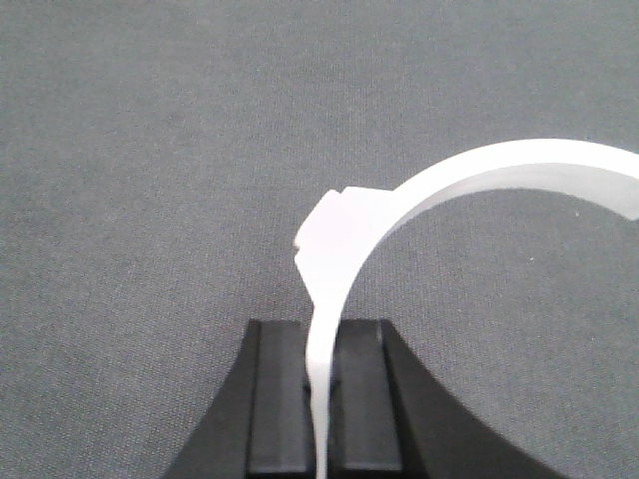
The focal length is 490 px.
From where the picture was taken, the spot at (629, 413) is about 27.9 cm away.
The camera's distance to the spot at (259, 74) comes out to 41.0 cm.
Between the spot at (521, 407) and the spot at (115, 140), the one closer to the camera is the spot at (521, 407).
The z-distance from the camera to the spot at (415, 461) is 7.1 cm.
